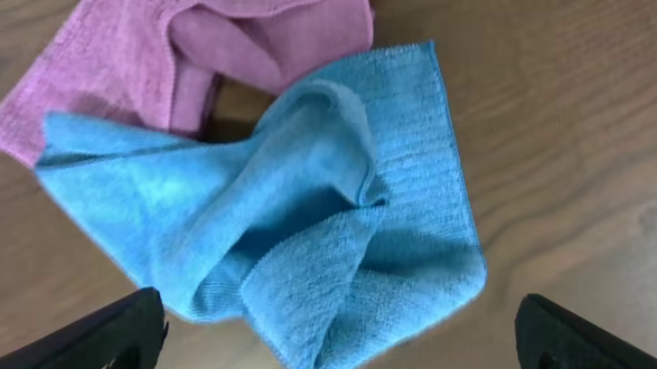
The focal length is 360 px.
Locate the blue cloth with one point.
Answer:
(296, 223)

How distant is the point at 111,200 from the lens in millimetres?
220

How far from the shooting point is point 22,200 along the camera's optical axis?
23.8cm

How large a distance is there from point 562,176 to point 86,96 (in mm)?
309

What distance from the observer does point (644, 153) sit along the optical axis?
9.23 inches

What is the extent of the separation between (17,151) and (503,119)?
31.3 centimetres

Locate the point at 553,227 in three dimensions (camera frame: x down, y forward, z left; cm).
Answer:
(2.8, 23.1, -14.6)

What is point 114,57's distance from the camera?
0.738ft

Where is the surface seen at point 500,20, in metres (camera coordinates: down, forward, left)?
(-0.112, 0.245, -0.118)

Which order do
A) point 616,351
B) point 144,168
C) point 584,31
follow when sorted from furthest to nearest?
point 584,31 → point 144,168 → point 616,351

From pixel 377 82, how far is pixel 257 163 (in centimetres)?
9.4

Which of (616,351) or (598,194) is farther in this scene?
(598,194)

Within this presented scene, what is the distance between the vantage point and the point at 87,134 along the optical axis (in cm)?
21.6

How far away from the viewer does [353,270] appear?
0.191 m

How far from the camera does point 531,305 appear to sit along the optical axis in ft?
0.277

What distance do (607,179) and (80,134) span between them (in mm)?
333

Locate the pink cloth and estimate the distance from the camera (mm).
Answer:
(206, 45), 204 mm

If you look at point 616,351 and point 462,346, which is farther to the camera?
point 462,346

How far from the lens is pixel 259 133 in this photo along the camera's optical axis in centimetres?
22.3
